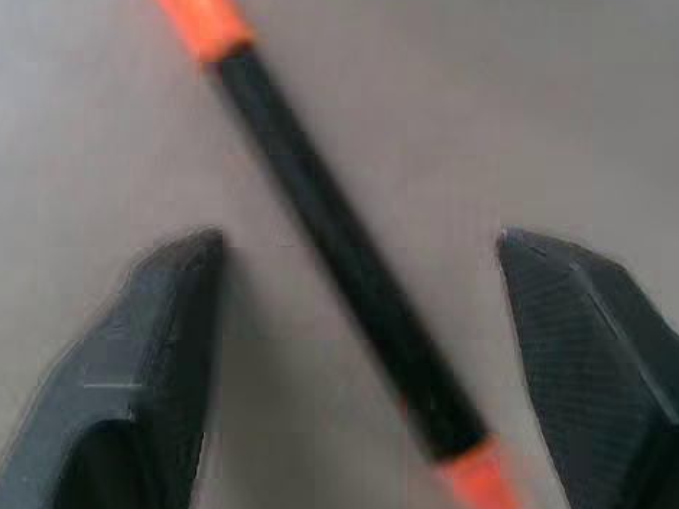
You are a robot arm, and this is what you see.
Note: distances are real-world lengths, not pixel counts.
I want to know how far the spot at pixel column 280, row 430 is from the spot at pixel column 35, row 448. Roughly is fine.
5 centimetres
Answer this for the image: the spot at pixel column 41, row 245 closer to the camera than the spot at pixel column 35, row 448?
No
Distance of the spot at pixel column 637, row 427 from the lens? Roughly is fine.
It's about 6 centimetres away.
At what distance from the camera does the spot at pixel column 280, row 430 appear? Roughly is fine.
Its depth is about 10 centimetres.
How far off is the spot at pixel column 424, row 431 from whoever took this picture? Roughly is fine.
It's about 10 centimetres away.
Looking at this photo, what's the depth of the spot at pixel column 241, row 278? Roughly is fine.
About 10 centimetres.
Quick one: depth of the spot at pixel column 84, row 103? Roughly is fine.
Around 10 centimetres.
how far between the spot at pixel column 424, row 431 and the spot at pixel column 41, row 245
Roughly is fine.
It's about 7 centimetres.
